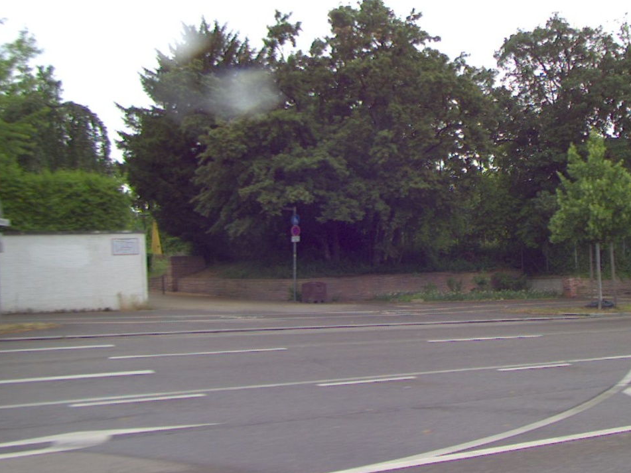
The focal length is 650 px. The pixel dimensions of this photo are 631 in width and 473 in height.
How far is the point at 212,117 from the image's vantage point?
31024mm

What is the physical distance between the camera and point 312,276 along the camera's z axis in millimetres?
26409

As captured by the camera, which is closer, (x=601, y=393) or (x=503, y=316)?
(x=601, y=393)

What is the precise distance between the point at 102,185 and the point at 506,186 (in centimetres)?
2073

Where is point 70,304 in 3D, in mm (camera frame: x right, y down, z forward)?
(-7215, 1940, 19842)

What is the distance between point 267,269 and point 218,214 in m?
3.59

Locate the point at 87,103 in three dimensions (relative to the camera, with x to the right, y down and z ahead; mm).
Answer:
(-8048, -4525, 24142)

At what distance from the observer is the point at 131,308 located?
18.5 meters

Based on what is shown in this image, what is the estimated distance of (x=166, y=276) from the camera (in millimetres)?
35061

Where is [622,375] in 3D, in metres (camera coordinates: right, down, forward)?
(4.08, 1.77, 8.37)

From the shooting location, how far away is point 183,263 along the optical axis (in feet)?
115

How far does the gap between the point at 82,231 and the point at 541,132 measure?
69.9 feet

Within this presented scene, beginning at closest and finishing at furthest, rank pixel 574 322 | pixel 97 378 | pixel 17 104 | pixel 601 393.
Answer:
pixel 601 393, pixel 97 378, pixel 574 322, pixel 17 104

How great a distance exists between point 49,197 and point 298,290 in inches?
429

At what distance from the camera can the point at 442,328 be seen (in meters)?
14.0

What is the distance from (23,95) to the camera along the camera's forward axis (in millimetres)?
23682

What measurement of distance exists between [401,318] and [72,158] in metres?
14.3

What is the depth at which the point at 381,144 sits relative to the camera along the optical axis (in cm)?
2671

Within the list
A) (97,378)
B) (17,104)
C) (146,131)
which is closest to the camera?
(97,378)

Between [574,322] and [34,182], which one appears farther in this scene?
[34,182]

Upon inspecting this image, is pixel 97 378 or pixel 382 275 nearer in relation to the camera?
pixel 97 378

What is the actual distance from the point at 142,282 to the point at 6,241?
12.8 ft

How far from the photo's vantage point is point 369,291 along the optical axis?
92.1 feet
